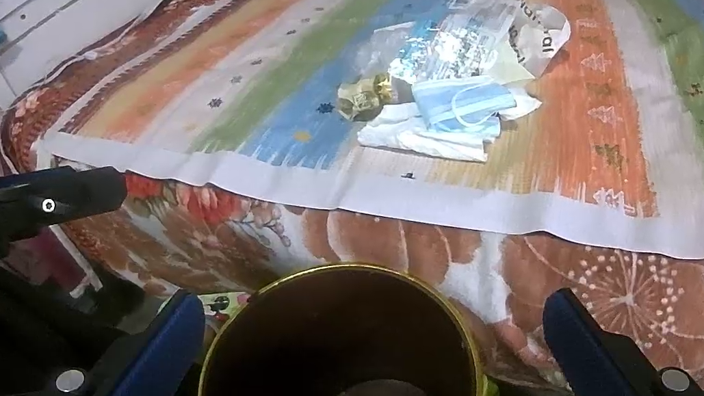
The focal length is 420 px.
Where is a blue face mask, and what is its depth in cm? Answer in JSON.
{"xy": [451, 104], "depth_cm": 39.3}
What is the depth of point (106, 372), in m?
0.07
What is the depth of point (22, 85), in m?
0.85
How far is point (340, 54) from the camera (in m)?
0.63
